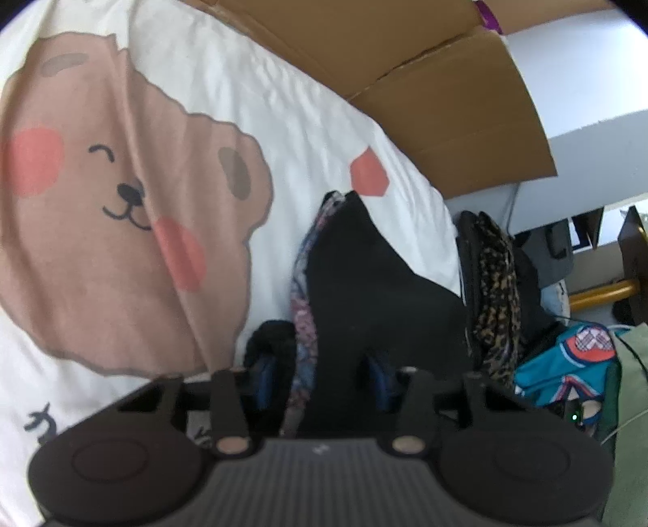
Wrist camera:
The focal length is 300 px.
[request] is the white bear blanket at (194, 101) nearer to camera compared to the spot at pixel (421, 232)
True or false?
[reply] True
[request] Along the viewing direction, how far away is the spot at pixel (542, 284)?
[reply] Approximately 77.0 centimetres
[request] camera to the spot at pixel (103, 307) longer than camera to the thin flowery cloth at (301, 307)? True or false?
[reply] False
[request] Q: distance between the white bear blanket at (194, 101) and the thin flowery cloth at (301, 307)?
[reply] Approximately 14.1 centimetres
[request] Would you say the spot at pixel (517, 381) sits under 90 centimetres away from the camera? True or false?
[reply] True
